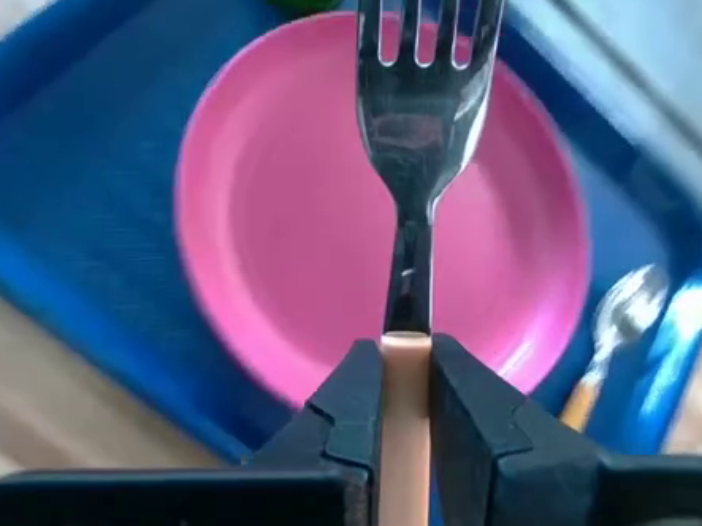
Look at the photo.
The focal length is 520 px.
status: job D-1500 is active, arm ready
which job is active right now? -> the active job is D-1500.
Out of pixel column 401, row 38 and the pink plate @ column 295, row 257, which is closer in? -> pixel column 401, row 38
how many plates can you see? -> there is one plate.
As seen in the photo, which lies farther from the camera: pixel column 530, row 262 or pixel column 26, row 175? -> pixel column 530, row 262
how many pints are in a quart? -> two pints
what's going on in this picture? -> a black gripper is holding a fork over a round pink plate on a blue tray, with a spoon lying off to the right.
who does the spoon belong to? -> i can't tell who owns the spoon from a photo.
Depth reading at the fork @ column 420, row 129 in centimeters? Roughly is fine. Digits only. -> 11
Out of pixel column 121, row 91 and pixel column 477, row 496, which is closer in? -> pixel column 477, row 496
